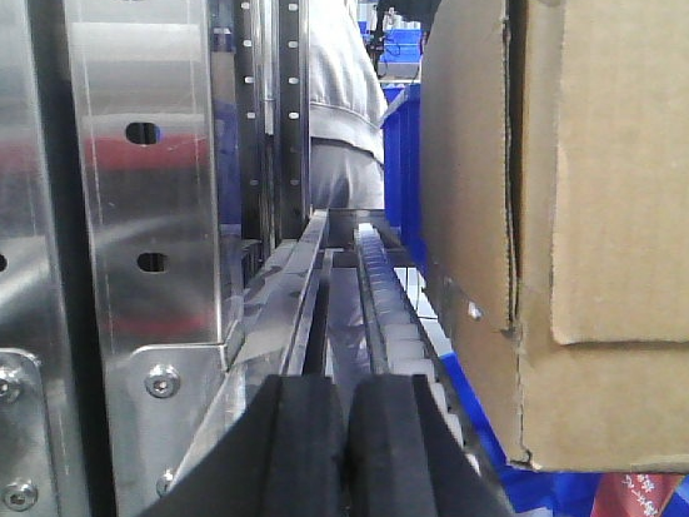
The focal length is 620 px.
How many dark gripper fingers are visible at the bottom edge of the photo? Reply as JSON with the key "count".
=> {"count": 2}
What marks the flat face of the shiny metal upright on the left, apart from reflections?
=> Dark oval holes
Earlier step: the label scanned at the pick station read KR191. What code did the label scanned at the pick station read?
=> The label read KR191.
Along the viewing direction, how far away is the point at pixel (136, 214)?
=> 8.9 inches.
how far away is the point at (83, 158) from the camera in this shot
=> 8.7 inches.
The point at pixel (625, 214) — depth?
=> 7.8 inches.
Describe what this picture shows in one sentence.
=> A close view along a metal frame with a strip of small rollers, with brown cardboard on the right, blue plastic containers, and pale grey fabric in the background.
